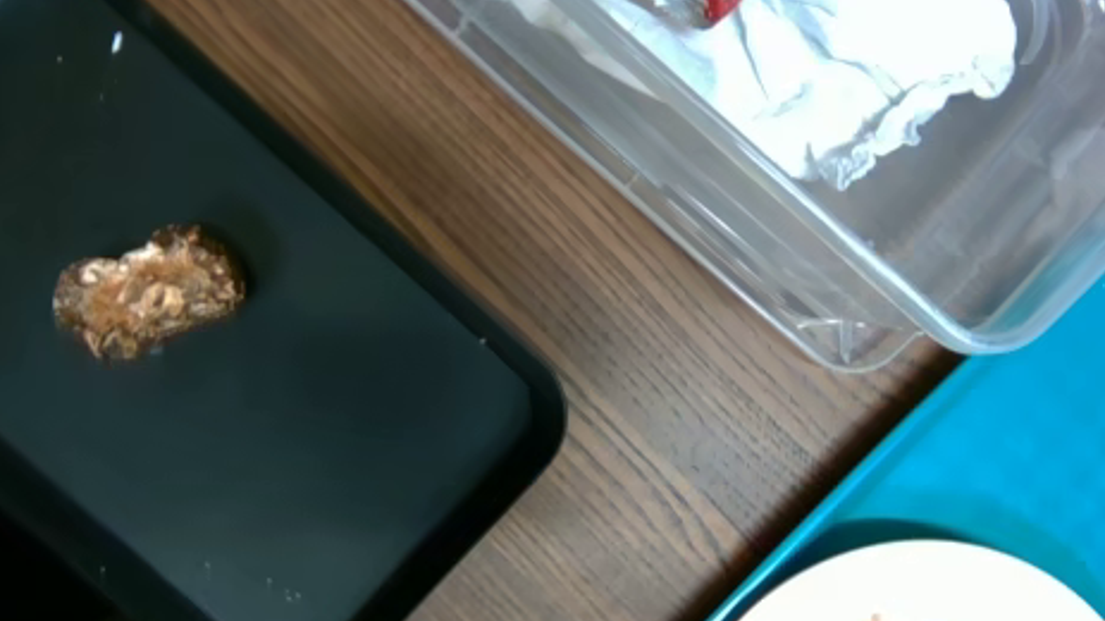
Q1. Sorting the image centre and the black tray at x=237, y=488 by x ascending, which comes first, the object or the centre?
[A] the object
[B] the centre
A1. A

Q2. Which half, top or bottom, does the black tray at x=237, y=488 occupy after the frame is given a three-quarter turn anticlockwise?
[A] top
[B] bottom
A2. A

